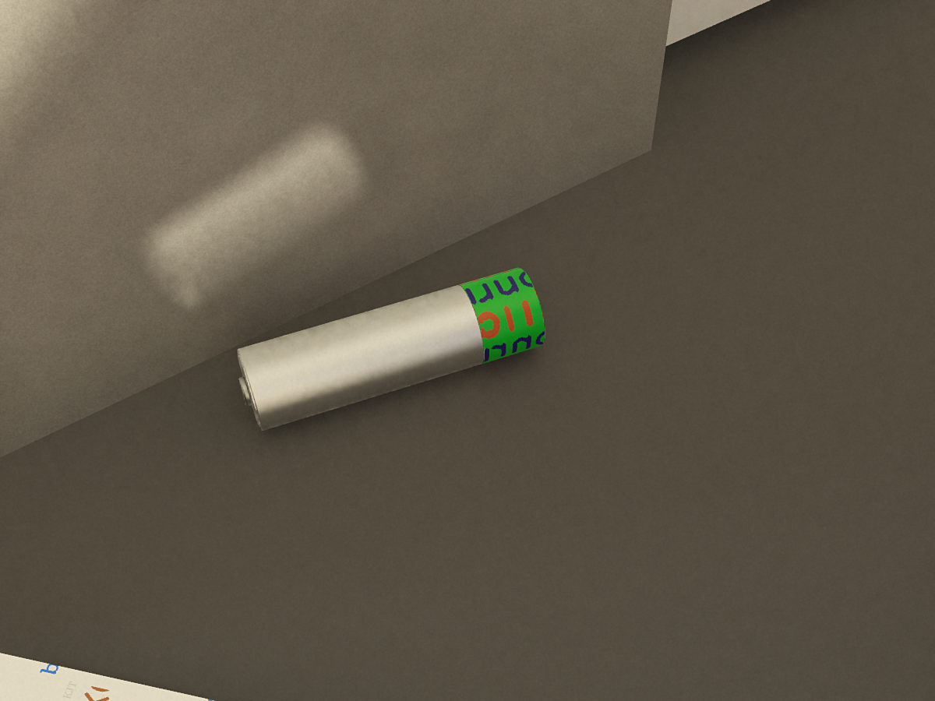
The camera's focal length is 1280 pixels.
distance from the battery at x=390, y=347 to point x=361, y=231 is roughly 3.3 centimetres
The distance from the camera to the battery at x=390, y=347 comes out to 27.1 centimetres.
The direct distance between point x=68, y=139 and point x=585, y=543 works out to 12.6 centimetres.
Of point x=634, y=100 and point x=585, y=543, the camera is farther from point x=634, y=100.
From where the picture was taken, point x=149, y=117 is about 23.4 centimetres away.
